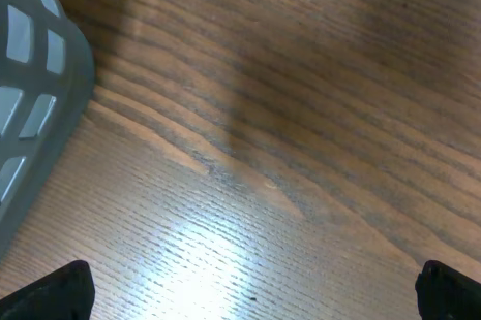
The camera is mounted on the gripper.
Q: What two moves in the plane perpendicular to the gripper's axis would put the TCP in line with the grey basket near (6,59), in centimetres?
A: Slide 8.7 cm to the left and 5.3 cm up.
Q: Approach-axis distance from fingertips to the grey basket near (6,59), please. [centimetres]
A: Estimated 5.2 cm.
